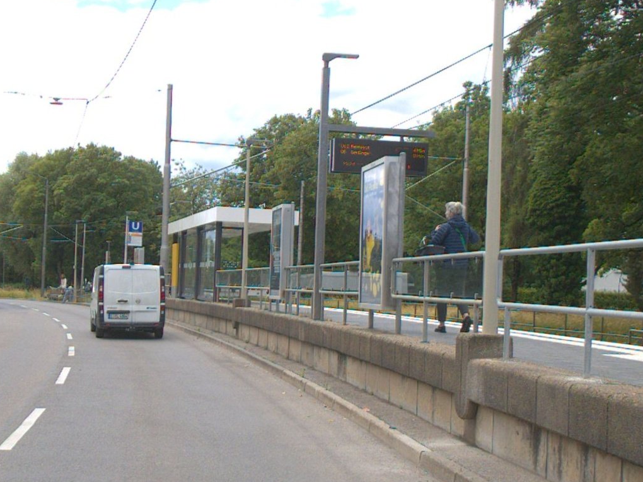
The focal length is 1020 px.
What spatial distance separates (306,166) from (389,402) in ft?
186

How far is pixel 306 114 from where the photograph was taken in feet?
238

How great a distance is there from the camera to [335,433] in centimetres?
1059

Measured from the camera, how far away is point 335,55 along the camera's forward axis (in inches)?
692

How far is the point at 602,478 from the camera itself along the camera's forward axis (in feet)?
21.9

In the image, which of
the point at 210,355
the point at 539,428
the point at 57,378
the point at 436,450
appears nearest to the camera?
the point at 539,428

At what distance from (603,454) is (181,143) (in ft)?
125

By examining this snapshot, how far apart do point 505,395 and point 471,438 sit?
1.17 metres

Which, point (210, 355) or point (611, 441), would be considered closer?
point (611, 441)

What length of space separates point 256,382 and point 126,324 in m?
11.1

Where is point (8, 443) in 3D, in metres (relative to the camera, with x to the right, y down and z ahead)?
(-2.90, 1.80, 9.19)

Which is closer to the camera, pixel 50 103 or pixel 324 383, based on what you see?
pixel 324 383

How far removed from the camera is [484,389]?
28.7ft

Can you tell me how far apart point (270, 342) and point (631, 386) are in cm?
1483

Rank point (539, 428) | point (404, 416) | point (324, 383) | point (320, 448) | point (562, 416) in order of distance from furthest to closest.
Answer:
point (324, 383) > point (404, 416) > point (320, 448) > point (539, 428) > point (562, 416)

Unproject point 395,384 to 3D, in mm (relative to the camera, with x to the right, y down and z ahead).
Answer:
(866, 1604, 12083)

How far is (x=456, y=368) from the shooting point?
9.46 meters

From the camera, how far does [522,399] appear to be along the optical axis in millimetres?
7892

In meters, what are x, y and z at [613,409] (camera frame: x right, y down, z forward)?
(1.74, 0.97, 6.28)

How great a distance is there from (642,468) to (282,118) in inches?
2900

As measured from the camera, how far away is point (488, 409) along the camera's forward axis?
29.1 ft

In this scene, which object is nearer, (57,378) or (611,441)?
(611,441)

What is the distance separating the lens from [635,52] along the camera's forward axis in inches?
1205
